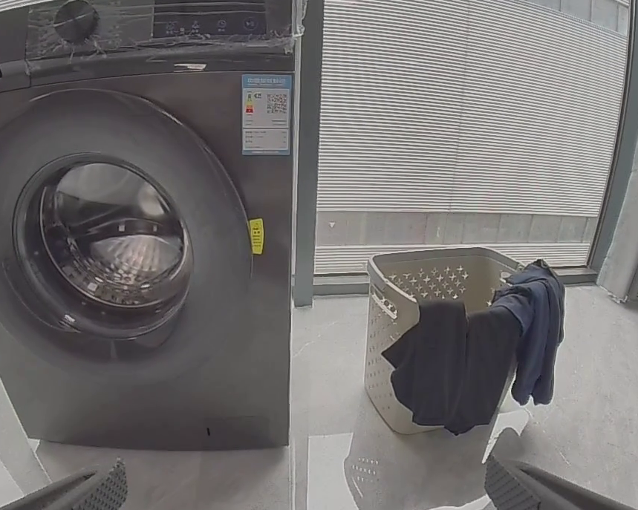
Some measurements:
Comparing the spot at <356, 141> with the spot at <410, 330>, the nearer to the camera is the spot at <410, 330>.
Comparing the spot at <20, 349> with the spot at <578, 173>, the nearer to the camera is the spot at <20, 349>.
Comparing the spot at <442, 499> with the spot at <530, 136>, the nearer to the camera is the spot at <442, 499>.
The estimated depth of the spot at <482, 162> from the camera is 1.4 meters.
